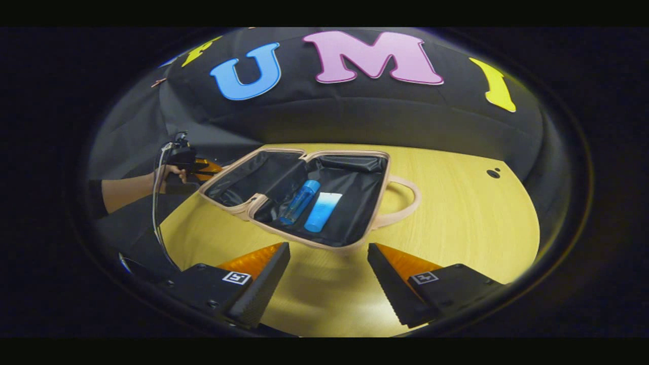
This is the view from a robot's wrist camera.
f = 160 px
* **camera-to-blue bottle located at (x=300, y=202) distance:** 34.9 cm
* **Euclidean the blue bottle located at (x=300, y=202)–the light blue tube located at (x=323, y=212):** 6.6 cm
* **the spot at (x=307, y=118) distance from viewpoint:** 50.5 cm
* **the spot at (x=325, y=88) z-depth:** 36.2 cm
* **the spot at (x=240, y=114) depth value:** 49.0 cm
